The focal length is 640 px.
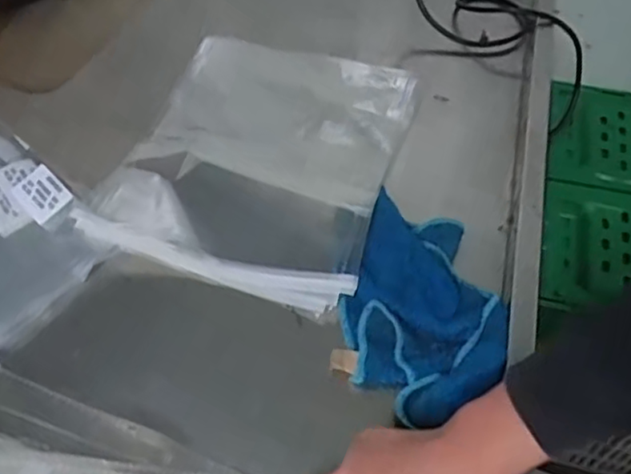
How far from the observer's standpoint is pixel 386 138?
691 mm

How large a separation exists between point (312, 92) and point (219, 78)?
10.8 cm

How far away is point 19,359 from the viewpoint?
526mm

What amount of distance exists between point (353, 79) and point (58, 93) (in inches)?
13.94

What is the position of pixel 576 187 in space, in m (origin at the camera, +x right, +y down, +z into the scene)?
(0.340, -0.064, 0.833)

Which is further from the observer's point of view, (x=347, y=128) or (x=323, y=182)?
(x=347, y=128)

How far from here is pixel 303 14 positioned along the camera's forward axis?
0.85 m

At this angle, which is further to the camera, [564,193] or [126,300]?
[564,193]

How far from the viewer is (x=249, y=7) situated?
2.828 ft

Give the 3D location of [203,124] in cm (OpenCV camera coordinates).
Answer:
(-12.4, -12.5, 70.7)

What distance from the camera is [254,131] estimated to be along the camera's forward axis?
0.70m

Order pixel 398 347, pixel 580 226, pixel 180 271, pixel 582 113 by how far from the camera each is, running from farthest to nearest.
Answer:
pixel 582 113 → pixel 580 226 → pixel 180 271 → pixel 398 347

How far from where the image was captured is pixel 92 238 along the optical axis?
22.51 inches

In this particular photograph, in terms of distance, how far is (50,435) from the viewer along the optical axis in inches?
17.91

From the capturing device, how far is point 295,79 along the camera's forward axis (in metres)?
0.74

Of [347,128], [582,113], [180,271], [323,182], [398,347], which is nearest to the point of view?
[398,347]

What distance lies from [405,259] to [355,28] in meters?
0.40

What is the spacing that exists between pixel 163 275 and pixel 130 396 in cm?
11.5

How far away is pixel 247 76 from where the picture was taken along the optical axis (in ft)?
2.40

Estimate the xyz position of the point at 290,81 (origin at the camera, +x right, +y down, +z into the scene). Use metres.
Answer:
(-0.029, -0.181, 0.744)

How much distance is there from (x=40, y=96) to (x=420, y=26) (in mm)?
468

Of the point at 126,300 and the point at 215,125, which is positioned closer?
the point at 126,300

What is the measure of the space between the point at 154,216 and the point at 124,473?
243 mm
